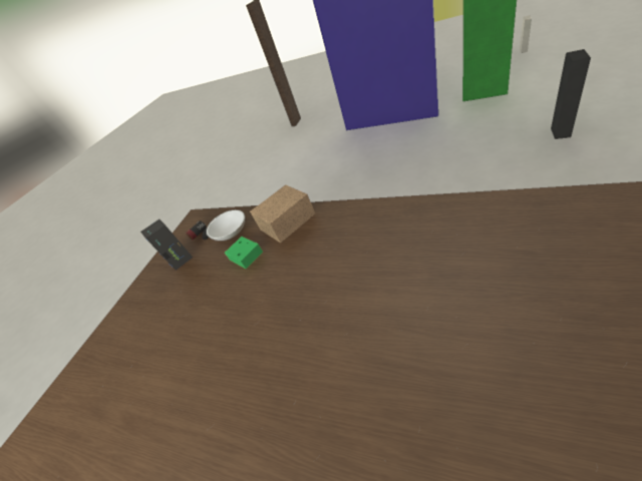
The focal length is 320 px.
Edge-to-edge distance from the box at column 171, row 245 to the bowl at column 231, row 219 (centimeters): 6
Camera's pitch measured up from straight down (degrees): 49
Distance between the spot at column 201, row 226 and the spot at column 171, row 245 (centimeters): 12
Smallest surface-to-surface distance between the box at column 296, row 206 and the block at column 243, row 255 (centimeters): 4
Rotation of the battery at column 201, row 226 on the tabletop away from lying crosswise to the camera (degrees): 54
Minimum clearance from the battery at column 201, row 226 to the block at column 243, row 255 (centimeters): 16
